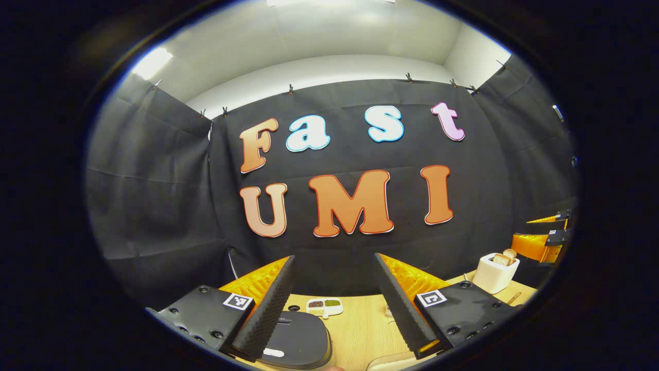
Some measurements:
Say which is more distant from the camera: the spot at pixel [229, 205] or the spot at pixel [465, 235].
the spot at pixel [229, 205]

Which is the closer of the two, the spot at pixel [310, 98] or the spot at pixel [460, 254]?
the spot at pixel [460, 254]

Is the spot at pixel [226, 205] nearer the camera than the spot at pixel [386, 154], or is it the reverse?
the spot at pixel [386, 154]

